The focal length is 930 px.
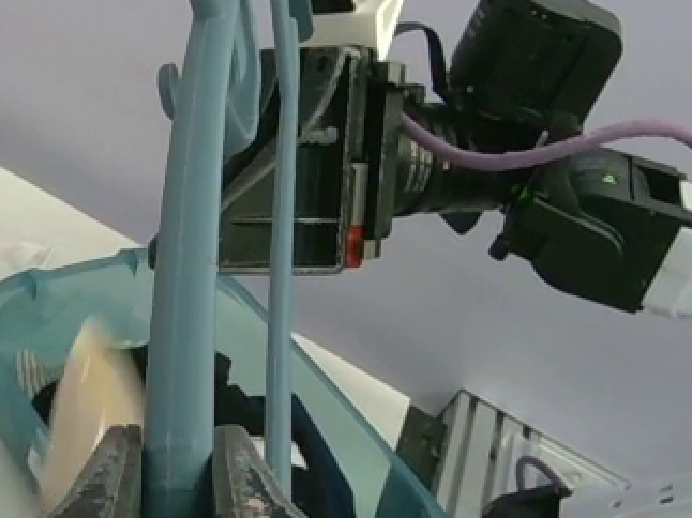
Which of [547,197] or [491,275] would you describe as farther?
[491,275]

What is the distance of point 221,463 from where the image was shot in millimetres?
118

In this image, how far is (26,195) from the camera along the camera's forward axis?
2.879 feet

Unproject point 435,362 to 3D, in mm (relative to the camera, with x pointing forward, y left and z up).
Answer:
(954, -86, -105)

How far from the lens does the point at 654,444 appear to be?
0.94 metres

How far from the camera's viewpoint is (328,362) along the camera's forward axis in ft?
2.95

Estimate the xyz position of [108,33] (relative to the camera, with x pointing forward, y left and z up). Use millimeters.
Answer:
(862, 224, 213)

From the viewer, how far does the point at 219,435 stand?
5.19 inches

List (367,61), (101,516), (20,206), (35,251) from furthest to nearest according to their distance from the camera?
(20,206), (35,251), (367,61), (101,516)

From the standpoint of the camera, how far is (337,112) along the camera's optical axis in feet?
1.37

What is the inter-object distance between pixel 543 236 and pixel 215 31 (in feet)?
1.05

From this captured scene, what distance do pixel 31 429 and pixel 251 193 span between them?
26.1 cm

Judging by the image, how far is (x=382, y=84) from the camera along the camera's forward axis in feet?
1.38

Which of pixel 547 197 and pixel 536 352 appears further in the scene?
pixel 536 352

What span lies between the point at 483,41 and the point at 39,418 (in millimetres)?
345

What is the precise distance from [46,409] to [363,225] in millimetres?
313

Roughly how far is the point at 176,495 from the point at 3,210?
0.79 m

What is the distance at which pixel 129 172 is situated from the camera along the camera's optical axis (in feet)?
3.03

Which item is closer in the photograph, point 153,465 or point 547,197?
point 153,465

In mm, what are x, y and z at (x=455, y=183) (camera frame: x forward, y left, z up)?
(471, -51, 36)

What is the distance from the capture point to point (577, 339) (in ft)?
2.99

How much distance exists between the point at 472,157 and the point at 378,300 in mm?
481

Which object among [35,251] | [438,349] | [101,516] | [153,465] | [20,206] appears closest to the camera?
[101,516]
